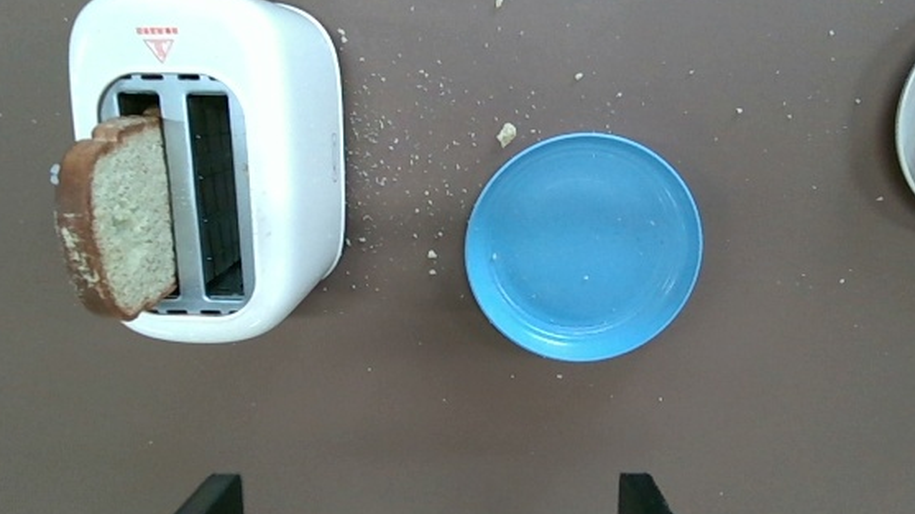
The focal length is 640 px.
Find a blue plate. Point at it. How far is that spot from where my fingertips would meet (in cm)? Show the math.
Where the fingertips would meet: at (433, 487), depth ≈ 16.4 cm
Blue plate: at (583, 247), depth ≈ 54.8 cm
Ahead = object depth − fingertip depth = 54.8 − 16.4 = 38.4 cm
Right of the fingertips ≈ 10.5 cm
Down from the fingertips ≈ -6.2 cm
Distance = √(ahead² + right² + down²) = √(38.4² + 10.5² + (-6.2)²) = 40.3 cm
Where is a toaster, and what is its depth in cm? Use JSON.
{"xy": [240, 71], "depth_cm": 36.7}
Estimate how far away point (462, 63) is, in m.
0.517
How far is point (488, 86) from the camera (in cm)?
52.1
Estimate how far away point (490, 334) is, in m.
0.576
